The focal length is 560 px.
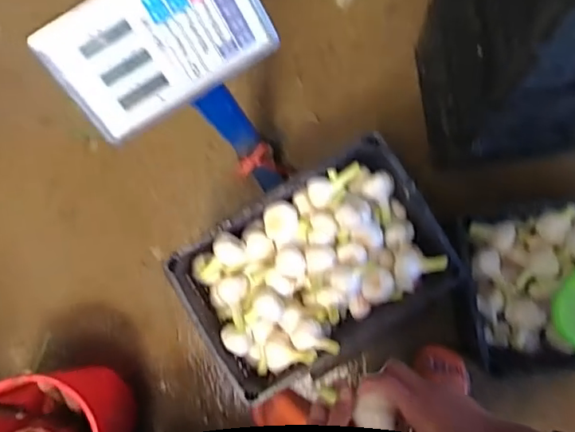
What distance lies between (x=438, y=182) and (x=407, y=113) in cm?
17.0

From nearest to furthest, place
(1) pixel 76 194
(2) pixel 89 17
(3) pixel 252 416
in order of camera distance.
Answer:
(2) pixel 89 17 < (3) pixel 252 416 < (1) pixel 76 194

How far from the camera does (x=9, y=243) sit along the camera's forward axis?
4.423 ft

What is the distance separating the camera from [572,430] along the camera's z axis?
102.7 cm

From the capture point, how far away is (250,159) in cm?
113.5

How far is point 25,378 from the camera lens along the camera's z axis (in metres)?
1.027

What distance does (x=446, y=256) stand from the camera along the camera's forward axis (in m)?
0.903

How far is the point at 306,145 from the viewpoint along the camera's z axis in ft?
4.205

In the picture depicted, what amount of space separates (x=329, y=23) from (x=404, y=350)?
72.2 cm

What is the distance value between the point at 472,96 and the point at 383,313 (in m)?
0.412

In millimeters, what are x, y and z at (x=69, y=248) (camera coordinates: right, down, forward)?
(-515, 76, 1315)

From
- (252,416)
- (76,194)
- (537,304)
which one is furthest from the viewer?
(76,194)

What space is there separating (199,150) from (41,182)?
41.3cm

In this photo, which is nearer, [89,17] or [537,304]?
[89,17]

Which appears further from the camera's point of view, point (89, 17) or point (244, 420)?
point (244, 420)

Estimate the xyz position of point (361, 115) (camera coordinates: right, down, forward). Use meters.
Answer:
(0.170, -0.228, 1.271)

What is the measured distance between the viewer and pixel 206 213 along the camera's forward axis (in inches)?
49.59

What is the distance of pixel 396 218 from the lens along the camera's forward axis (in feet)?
3.193

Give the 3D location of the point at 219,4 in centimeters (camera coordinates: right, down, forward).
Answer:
(-7.6, -23.6, 62.0)

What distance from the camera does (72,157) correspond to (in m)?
1.317

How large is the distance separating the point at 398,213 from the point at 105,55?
587 millimetres

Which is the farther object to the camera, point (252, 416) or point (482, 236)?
point (252, 416)

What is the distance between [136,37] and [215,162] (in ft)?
2.170
